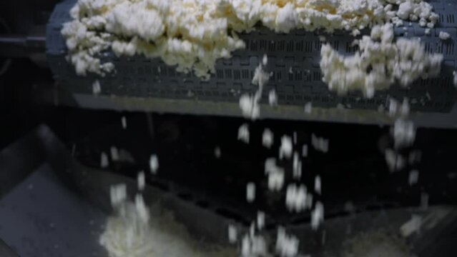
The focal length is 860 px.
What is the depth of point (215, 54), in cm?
153.2
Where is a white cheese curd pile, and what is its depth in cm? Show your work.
Position in the image: (377, 63)
Opposite edges: (322, 71), (442, 55)
Size in pixels = √((442 - 322)² + (71 - 55)²) = 121 px
Actual size ≈ 21.0 cm
Distance = focal length · actual size / size in pixels = 860 · 21.0 / 121 = 149.3 cm
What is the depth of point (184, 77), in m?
1.581
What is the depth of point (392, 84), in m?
1.510
